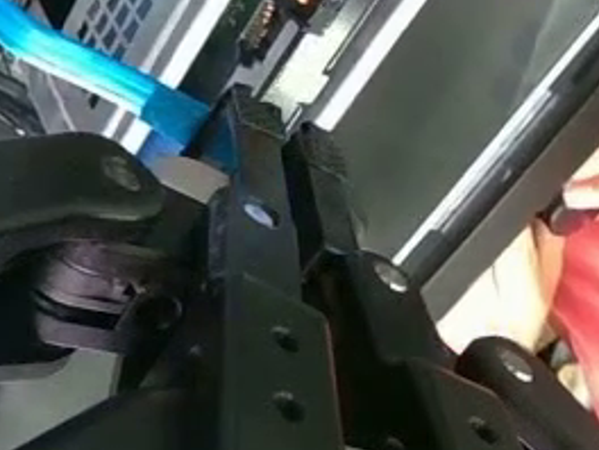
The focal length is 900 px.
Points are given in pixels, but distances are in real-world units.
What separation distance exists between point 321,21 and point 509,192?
0.08 meters

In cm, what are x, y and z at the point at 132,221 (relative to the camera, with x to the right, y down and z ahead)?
(-2.1, 0.0, 11.2)

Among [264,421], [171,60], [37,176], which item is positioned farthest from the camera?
[171,60]

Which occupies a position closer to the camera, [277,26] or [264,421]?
[264,421]

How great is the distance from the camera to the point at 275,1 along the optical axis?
183 millimetres

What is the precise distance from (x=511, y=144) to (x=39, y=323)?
5.69 inches

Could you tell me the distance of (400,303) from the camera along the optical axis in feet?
0.42

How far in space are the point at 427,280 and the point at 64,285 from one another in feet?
0.47

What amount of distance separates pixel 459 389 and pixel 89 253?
1.87 inches

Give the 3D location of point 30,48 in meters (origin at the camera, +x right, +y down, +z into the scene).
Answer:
(-0.046, -0.030, 0.149)

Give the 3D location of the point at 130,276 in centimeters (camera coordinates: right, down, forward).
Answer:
(-2.2, 0.7, 11.6)

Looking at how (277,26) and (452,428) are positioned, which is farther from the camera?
(277,26)

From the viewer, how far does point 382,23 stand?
0.20 metres

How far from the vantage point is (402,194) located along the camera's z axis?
9.57 inches

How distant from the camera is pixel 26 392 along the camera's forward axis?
0.42 m

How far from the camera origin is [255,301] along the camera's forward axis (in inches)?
3.83

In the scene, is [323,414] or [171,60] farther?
[171,60]

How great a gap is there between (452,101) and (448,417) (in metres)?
0.15

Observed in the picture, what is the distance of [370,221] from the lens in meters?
0.25

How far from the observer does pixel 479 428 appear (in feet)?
0.33

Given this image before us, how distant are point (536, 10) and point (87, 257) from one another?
0.507ft

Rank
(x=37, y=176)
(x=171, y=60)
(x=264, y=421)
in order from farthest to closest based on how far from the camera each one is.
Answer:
(x=171, y=60)
(x=37, y=176)
(x=264, y=421)

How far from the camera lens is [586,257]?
70.5 centimetres
